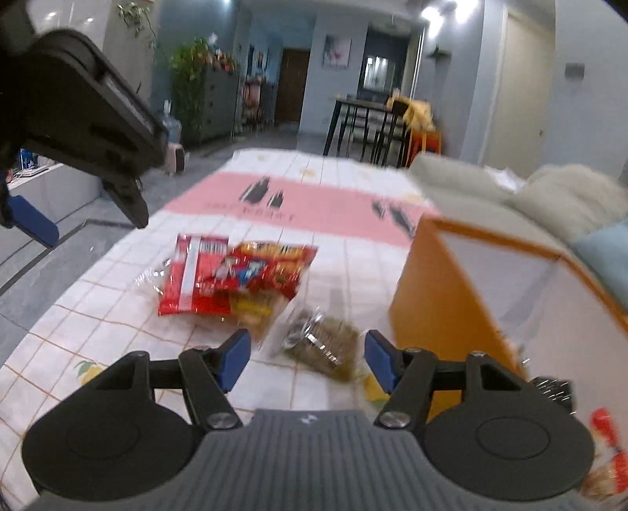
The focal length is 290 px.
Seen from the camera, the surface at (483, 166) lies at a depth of 232.2 cm.
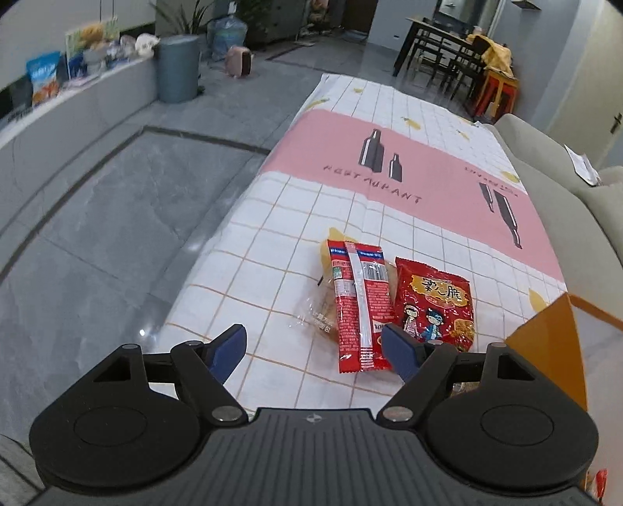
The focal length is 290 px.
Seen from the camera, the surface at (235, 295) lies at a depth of 28.8 cm.
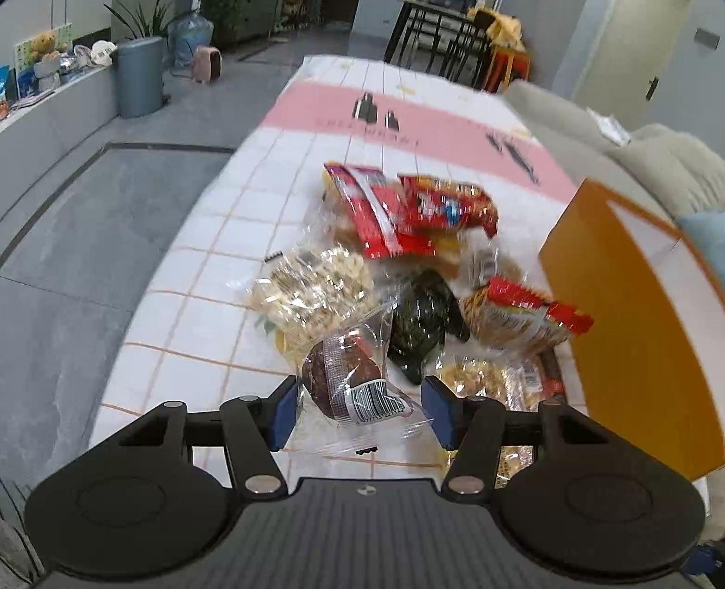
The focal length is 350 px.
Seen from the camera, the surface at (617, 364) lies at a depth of 22.2 cm.
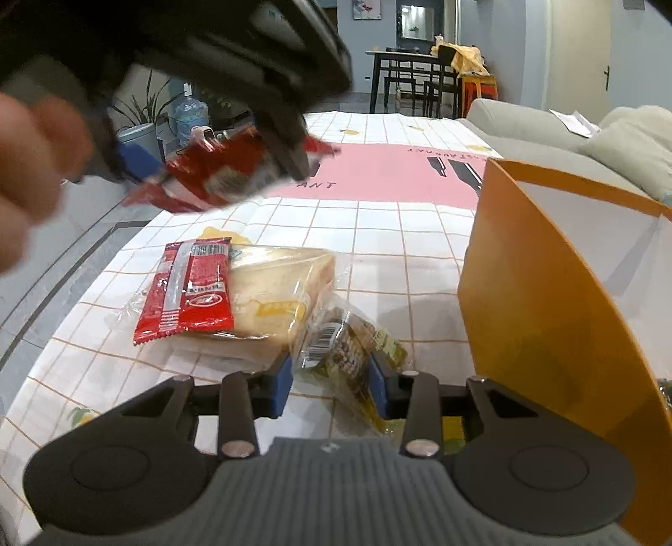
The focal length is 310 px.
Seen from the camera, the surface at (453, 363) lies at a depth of 18.9 cm.
